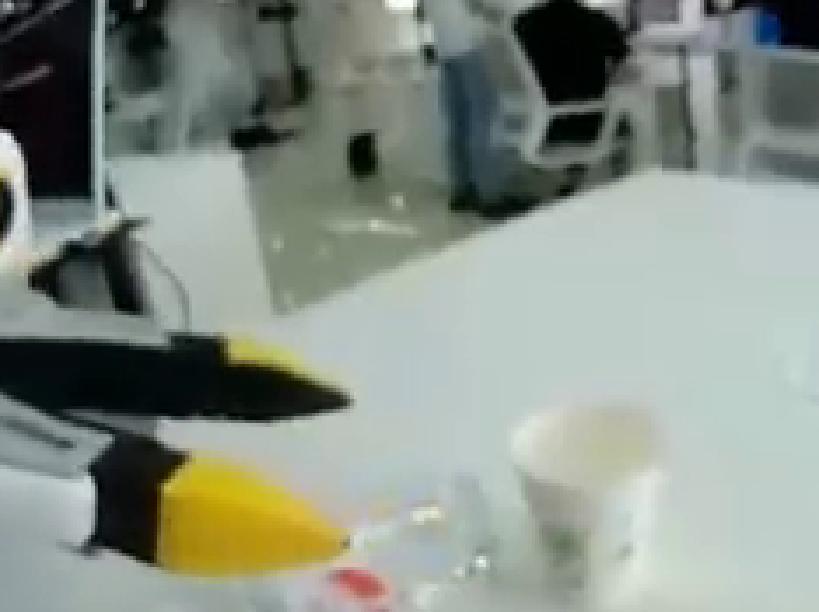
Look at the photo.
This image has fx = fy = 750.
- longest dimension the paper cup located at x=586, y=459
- approximately 9 centimeters
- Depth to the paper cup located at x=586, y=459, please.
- approximately 34 centimeters
